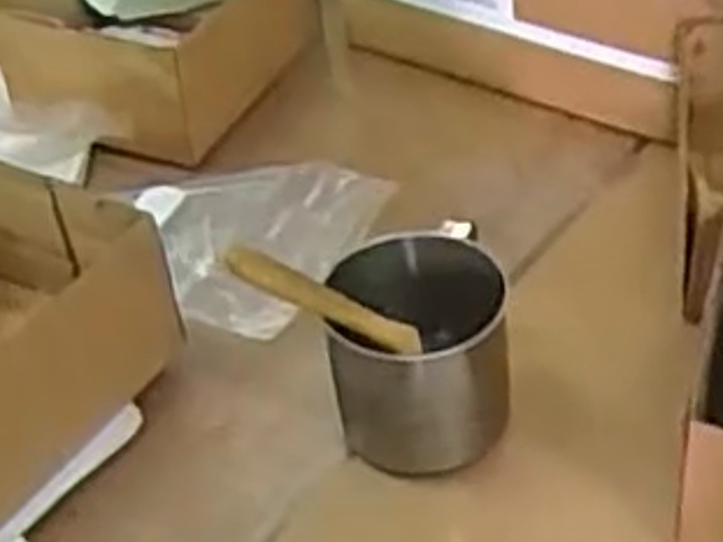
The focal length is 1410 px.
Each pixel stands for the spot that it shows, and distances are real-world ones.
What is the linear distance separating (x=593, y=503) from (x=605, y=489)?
1.1cm

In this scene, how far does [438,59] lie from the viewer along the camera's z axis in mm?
986

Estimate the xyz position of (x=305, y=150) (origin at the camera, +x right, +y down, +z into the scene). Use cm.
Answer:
(-3.6, -7.9, 93.8)

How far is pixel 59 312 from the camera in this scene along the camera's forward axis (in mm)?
786

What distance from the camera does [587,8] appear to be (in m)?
0.90

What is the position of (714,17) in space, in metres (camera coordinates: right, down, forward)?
(0.199, -0.142, 0.796)

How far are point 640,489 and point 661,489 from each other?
0.01 metres

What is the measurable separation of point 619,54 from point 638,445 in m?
0.28

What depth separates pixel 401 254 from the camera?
0.71 meters

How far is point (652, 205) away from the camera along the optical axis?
2.728 feet

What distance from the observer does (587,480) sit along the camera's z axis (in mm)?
696

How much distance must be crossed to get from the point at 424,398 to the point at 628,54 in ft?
1.03

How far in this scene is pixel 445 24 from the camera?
3.162 feet

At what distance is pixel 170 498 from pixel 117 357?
0.378 feet

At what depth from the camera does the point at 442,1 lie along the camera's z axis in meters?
0.95

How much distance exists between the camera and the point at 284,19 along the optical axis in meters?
0.96

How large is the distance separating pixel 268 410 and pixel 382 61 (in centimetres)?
36.2

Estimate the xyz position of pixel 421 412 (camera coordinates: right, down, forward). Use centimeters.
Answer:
(2.9, 6.8, 66.9)
